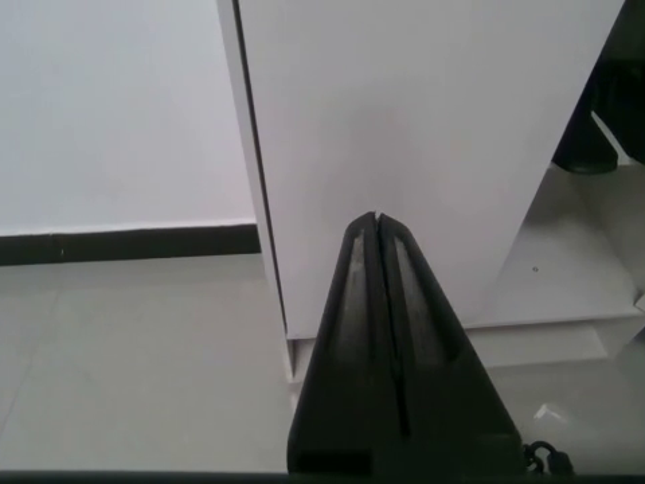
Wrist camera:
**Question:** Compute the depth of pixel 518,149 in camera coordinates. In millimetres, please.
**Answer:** Roughly 302 millimetres from the viewpoint.

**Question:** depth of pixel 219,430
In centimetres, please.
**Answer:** Close to 52 centimetres.

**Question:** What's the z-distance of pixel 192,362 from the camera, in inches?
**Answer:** 23 inches from the camera.

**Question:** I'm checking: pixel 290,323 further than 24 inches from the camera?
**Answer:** nope

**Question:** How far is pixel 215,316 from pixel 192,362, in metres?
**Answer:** 0.07 metres

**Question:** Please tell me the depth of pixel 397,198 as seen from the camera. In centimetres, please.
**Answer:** Close to 33 centimetres.

